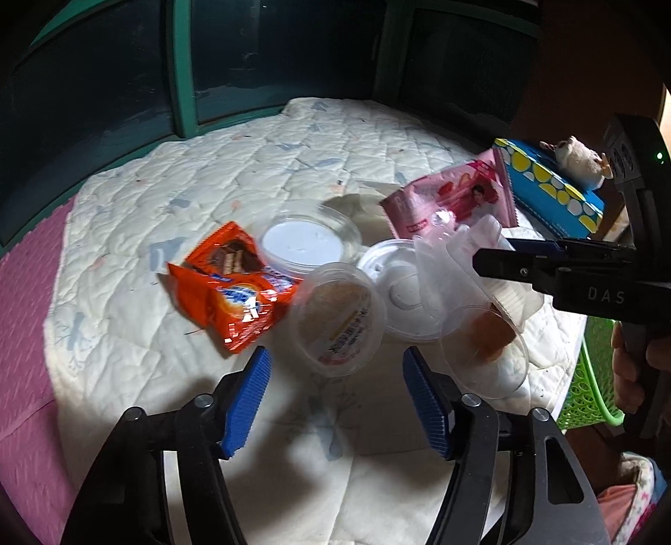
- Is the distance from the camera to the spot at 504,319 greater than the distance to the spot at 296,224?
A) No
B) Yes
- A
- Camera distance of the spot at 113,258?
A) 0.209 m
B) 1.910 m
C) 0.914 m
D) 0.437 m
- A
- Range to the spot at 247,328?
A) 0.120 m
B) 0.169 m
C) 0.337 m
D) 0.239 m
- B
- Let me know the depth of the spot at 178,317.
A) 0.104 m
B) 0.180 m
C) 0.310 m
D) 0.060 m
- B
- Which is further off, the spot at 342,337 or the spot at 412,377?
A) the spot at 412,377
B) the spot at 342,337
- B
- How far do you reckon the spot at 247,328 is from the spot at 178,317?
A) 0.066 m
B) 0.042 m
- A
- The spot at 412,377 to the spot at 504,319, how far?
A) 0.073 m
B) 0.102 m
- B
